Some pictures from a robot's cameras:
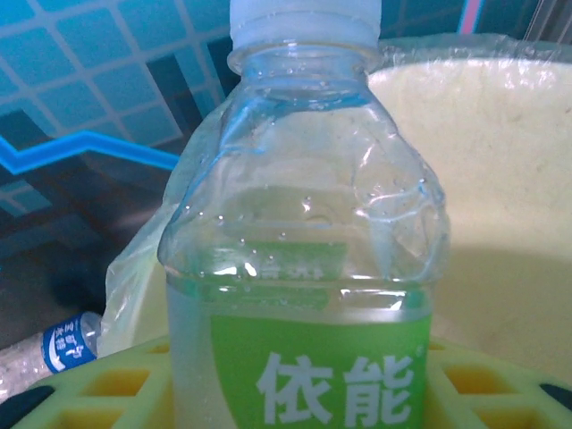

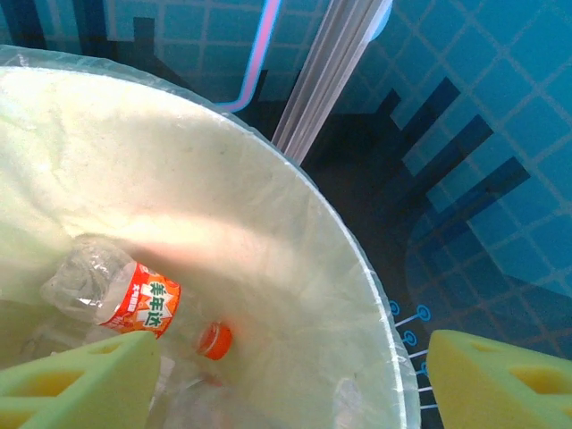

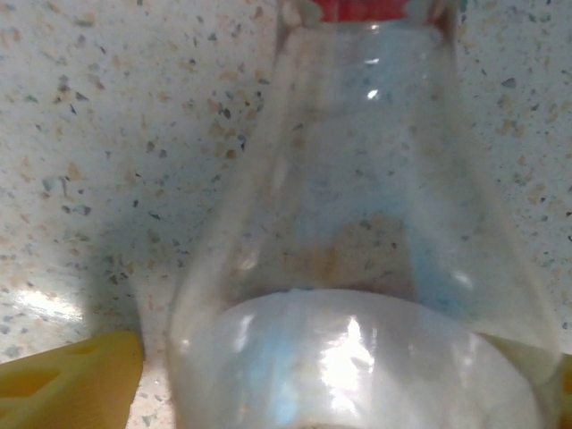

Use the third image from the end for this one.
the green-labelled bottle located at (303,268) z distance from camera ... 5.9 centimeters
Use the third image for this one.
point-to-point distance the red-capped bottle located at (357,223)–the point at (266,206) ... 2.4 centimeters
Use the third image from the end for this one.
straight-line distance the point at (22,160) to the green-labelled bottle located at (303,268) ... 28.9 centimeters
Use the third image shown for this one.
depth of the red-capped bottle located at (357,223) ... 9.3 centimeters
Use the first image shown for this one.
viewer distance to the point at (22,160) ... 26.0 centimeters
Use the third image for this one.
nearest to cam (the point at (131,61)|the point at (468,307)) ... the point at (131,61)
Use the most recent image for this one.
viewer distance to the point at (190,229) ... 8.9 centimeters
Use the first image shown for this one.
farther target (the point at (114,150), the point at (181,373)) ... the point at (114,150)
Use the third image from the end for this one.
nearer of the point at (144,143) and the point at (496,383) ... the point at (496,383)
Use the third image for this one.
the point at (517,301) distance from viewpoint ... 10.3 centimeters
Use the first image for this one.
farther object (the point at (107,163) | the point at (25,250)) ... the point at (25,250)
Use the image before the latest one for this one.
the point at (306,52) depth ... 37.8 centimeters
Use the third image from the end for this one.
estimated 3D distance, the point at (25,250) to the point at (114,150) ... 15.1 centimeters
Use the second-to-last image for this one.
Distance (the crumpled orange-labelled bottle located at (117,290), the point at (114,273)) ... 1.3 centimeters
